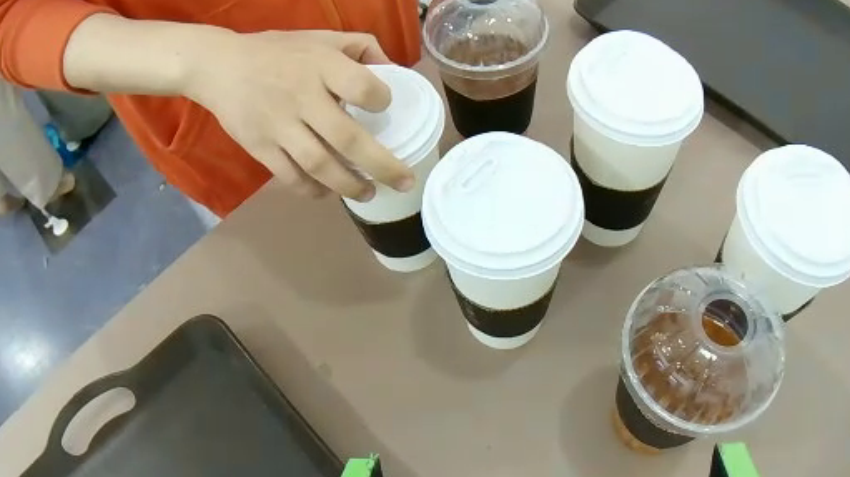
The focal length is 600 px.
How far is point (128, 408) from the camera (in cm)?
48.1
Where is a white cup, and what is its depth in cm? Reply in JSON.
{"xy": [797, 240], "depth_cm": 27.9}
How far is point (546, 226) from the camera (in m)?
0.312
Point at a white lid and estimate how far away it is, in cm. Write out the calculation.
Location: (501, 198)
Opposite edges: (423, 204), (583, 204)
Apparent size = 583 − 423 = 160 px
Actual size ≈ 8.8 cm
Distance from the camera = focal length × actual size / apparent size = 600 × 8.8 / 160 = 33.0 cm
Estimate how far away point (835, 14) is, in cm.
53.7
